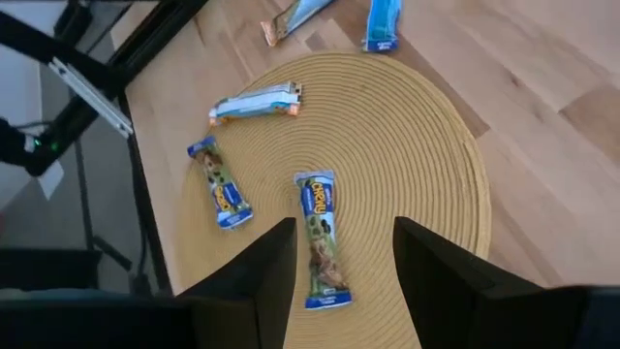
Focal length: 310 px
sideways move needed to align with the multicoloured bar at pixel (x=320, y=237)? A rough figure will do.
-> 7 millimetres left
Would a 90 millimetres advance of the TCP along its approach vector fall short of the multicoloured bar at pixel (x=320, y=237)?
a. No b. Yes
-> b.
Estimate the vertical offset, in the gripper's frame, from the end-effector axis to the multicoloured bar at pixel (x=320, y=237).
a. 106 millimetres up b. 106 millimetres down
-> b.
